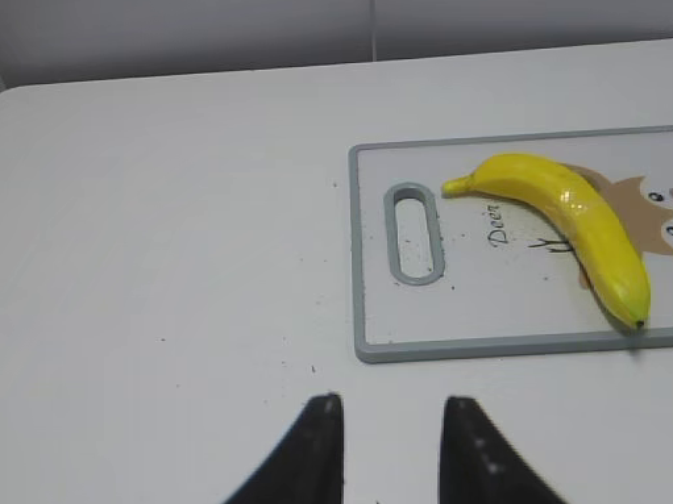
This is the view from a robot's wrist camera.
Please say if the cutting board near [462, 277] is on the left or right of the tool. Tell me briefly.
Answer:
From what I can see, right.
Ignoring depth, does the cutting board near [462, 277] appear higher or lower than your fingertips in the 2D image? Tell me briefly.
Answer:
The cutting board near [462, 277] is higher in the 2D image.
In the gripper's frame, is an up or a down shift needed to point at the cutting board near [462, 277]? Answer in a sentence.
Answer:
It's down.
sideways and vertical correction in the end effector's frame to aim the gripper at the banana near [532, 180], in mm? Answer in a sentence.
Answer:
It's 109 mm right and 36 mm down in the gripper's frame.
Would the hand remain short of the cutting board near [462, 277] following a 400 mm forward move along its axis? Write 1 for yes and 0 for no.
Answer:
0
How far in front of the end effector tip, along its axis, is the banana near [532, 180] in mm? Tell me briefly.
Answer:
364 mm along the approach axis.
